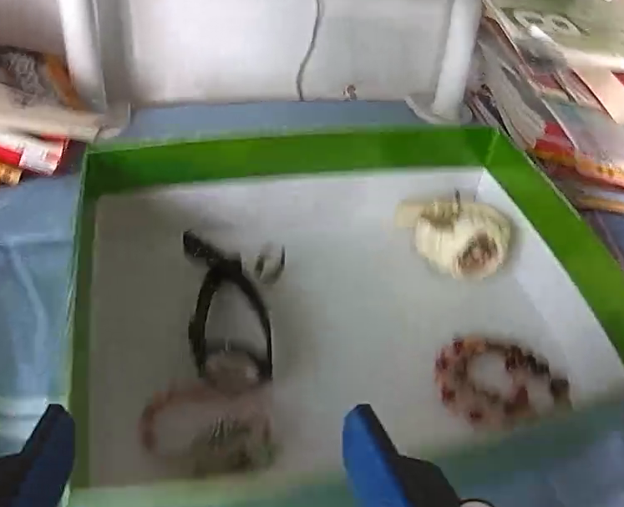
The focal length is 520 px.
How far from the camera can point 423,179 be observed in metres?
0.346

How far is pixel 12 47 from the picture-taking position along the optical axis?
1.277ft

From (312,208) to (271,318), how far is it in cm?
8.5

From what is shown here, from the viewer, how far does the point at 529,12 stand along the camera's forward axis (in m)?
0.277

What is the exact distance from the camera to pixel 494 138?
1.116 feet

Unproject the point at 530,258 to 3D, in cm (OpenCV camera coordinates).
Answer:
(14.7, 0.2, 32.1)

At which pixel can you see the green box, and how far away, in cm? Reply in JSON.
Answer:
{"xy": [575, 251], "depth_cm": 27.8}

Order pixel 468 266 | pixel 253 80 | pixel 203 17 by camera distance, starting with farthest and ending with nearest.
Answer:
pixel 253 80
pixel 203 17
pixel 468 266

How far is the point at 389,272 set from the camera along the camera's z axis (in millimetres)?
320

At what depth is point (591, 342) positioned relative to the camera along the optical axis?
26.7 cm

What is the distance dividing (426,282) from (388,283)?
0.025 m

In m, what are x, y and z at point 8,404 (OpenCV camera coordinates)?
(-0.150, 0.077, 0.218)

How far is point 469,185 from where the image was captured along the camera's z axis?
0.355 meters

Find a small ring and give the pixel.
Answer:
[270, 264]

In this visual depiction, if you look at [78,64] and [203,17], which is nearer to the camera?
[78,64]

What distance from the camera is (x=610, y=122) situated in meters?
0.352

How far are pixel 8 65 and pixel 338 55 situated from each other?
322 millimetres

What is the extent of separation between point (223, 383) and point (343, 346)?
0.231 ft

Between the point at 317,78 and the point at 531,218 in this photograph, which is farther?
the point at 317,78

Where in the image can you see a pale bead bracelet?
(207, 431)

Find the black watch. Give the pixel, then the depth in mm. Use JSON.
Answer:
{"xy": [232, 327], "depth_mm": 272}
